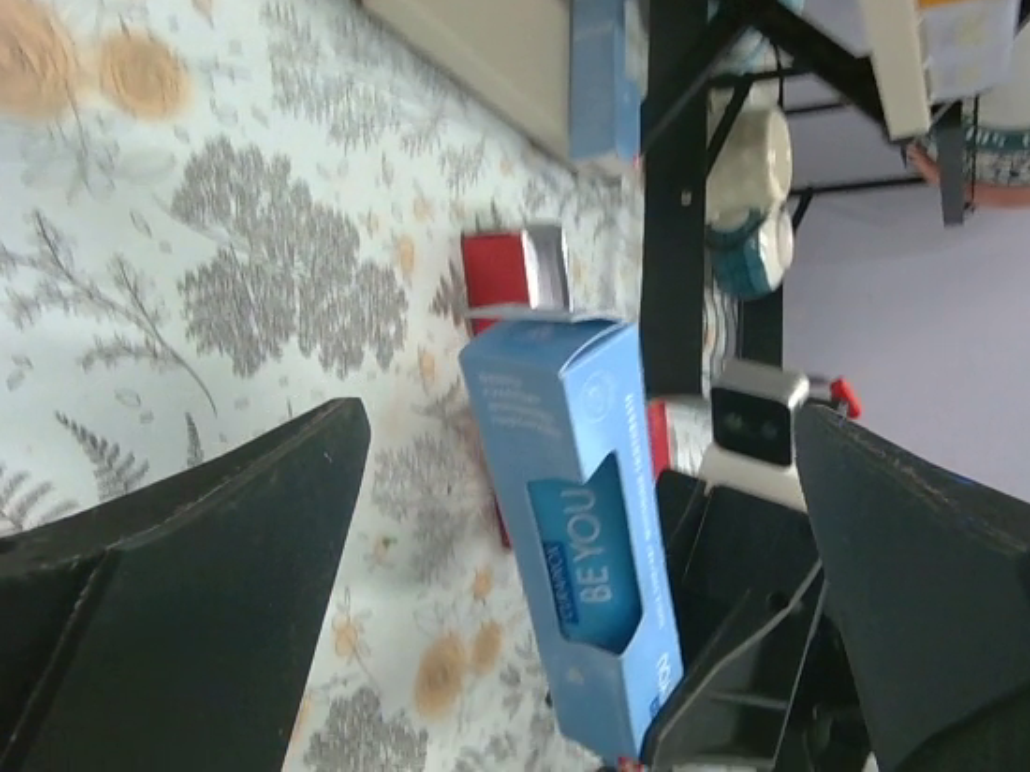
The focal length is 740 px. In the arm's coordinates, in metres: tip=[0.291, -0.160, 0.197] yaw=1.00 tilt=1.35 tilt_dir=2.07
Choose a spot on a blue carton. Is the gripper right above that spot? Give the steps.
Blue carton: at (555, 386)
Where the gripper would land: (56, 421)
Gap right in the image: about 0.028 m
Gap up in the image: about 0.008 m
Image right, in the arm's axes = (cos(yaw), sin(yaw)) = (cos(1.00), sin(1.00)) = (0.540, 0.841)
Image up, in the arm's axes = (-sin(yaw), cos(yaw)) = (-0.841, 0.540)
Move = gap right * image right + gap up * image up = 0.028 * (0.540, 0.841) + 0.008 * (-0.841, 0.540) = (0.008, 0.028) m
Goal = tip + move = (0.291, -0.160) + (0.008, 0.028) = (0.299, -0.132) m
Length of the move = sqrt(0.008^2 + 0.028^2) = 0.029 m
Lined up (within 0.02 m)? 0.029 >= 0.02, so no
